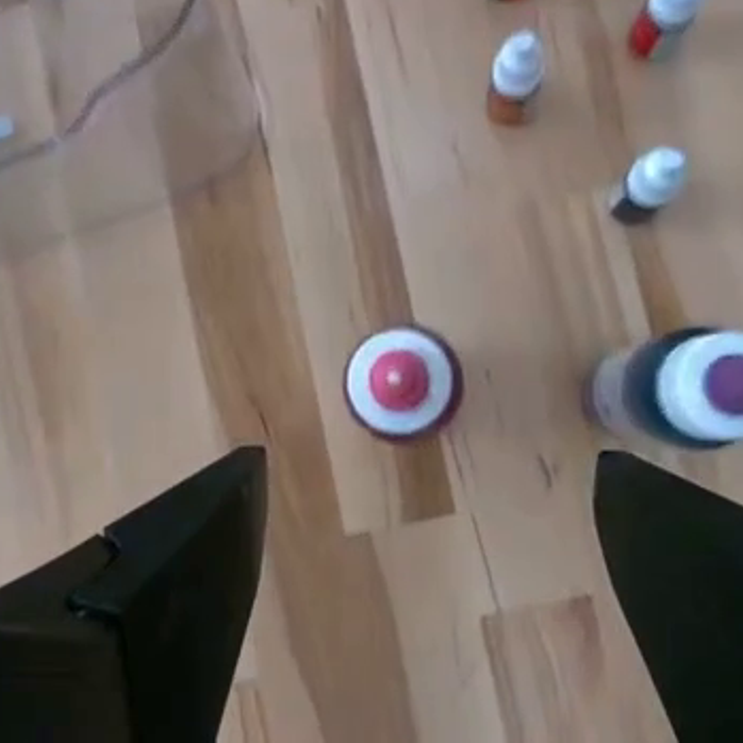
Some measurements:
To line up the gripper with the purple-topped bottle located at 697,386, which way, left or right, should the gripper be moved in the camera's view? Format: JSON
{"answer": "right"}
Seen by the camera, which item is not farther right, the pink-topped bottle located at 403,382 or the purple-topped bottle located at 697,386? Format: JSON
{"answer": "the pink-topped bottle"}
